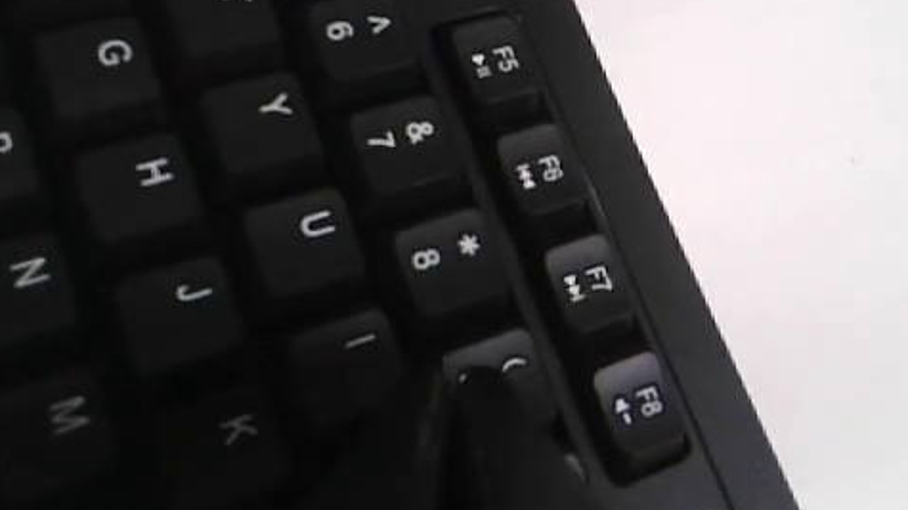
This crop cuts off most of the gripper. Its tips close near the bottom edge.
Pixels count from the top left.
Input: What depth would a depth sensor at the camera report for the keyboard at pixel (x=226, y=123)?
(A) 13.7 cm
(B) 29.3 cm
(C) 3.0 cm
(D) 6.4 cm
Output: A
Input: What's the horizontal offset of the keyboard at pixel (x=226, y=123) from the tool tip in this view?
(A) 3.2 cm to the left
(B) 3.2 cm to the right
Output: A
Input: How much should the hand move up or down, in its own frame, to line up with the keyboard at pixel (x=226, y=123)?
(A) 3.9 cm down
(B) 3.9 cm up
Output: B
